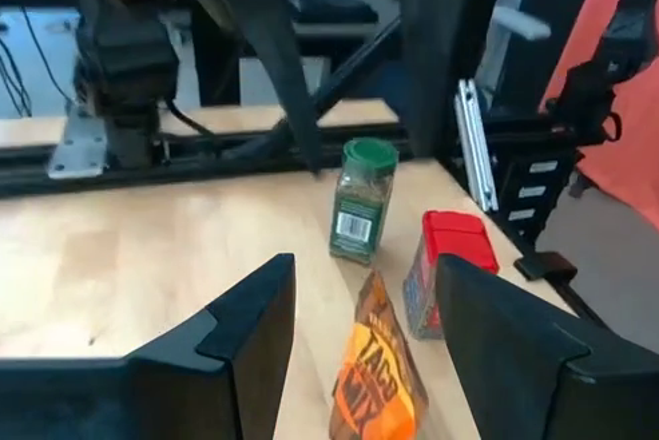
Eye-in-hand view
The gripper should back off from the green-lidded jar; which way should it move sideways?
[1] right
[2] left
[2]
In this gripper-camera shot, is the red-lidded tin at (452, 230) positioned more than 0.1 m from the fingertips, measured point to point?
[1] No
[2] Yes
[2]
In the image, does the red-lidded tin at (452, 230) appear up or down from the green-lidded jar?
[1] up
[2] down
[2]
